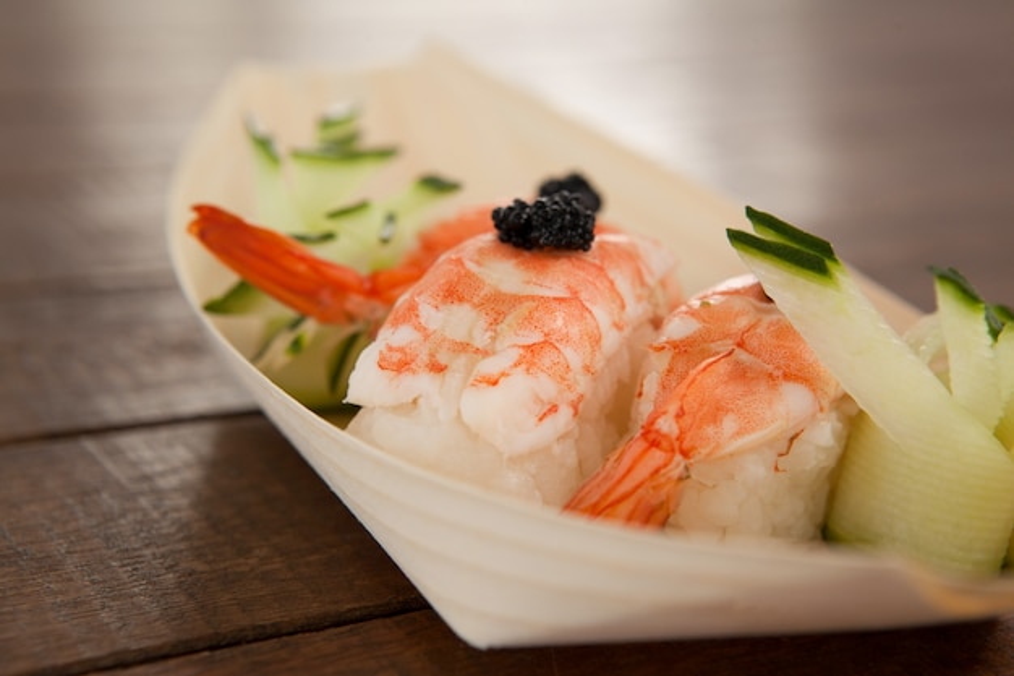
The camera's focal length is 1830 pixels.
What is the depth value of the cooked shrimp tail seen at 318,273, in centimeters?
30.7 cm
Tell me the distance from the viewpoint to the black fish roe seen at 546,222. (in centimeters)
28.1 cm
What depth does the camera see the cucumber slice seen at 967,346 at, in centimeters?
25.8 cm
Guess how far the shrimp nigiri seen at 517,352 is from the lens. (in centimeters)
26.1 cm
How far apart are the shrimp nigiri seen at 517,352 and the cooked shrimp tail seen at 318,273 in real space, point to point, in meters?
0.058 m
